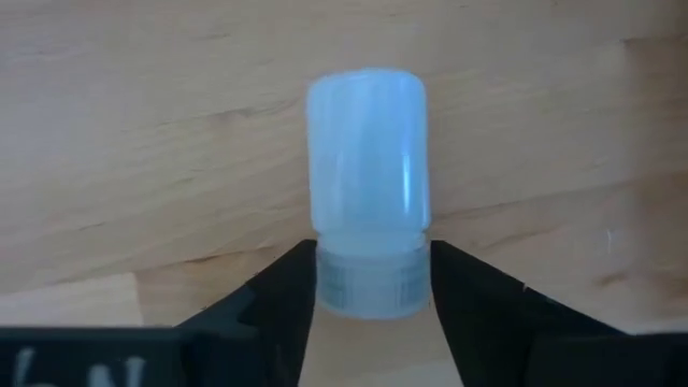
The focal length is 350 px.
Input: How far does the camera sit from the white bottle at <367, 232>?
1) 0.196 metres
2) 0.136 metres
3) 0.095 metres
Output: 3)
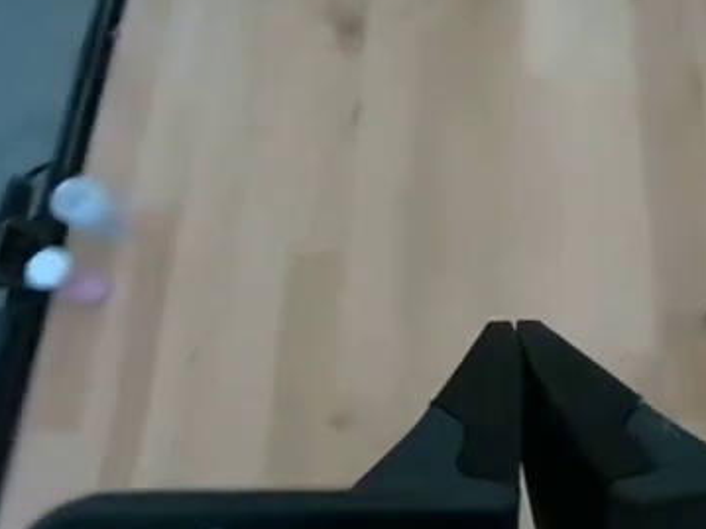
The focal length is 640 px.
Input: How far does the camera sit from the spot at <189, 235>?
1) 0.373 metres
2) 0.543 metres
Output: 2)
